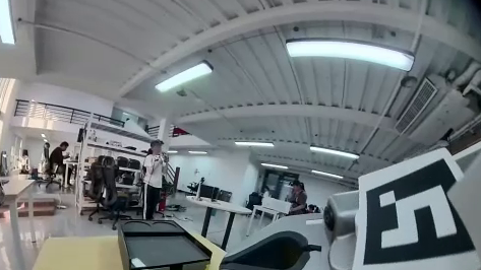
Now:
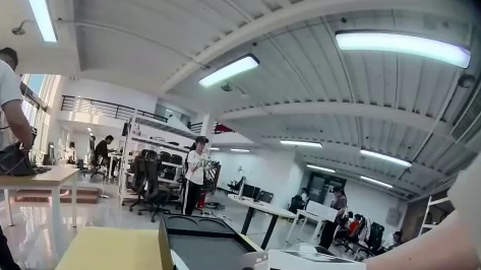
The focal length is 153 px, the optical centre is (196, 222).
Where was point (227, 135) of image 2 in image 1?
[184, 138]
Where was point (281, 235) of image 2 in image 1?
[242, 231]
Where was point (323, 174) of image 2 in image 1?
[277, 170]
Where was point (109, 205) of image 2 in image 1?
[67, 216]
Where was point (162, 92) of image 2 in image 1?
[118, 97]
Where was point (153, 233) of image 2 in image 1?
[113, 240]
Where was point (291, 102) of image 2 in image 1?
[244, 105]
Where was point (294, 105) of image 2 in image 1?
[247, 108]
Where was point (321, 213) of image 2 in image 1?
[276, 207]
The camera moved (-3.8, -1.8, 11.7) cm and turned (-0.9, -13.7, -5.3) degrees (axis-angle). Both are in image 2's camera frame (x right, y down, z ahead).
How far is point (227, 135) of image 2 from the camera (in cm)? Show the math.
Same point in image 1: (184, 138)
Lens distortion: too large to triangulate
Depth ≈ 851.9 cm
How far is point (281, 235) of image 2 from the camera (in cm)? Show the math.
Same point in image 1: (242, 231)
Lens distortion: too large to triangulate
Depth ≈ 562.2 cm
